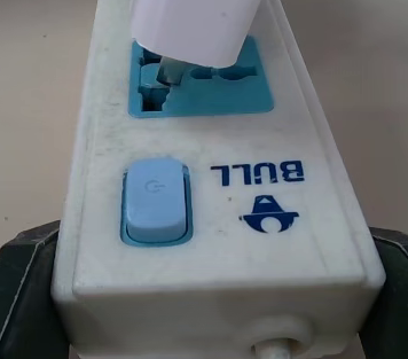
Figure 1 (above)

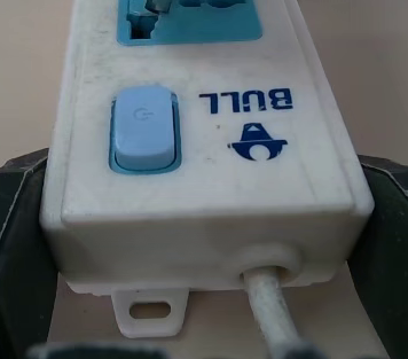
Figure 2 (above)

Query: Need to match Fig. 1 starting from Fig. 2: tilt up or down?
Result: up
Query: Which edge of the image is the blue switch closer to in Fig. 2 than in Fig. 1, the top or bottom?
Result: top
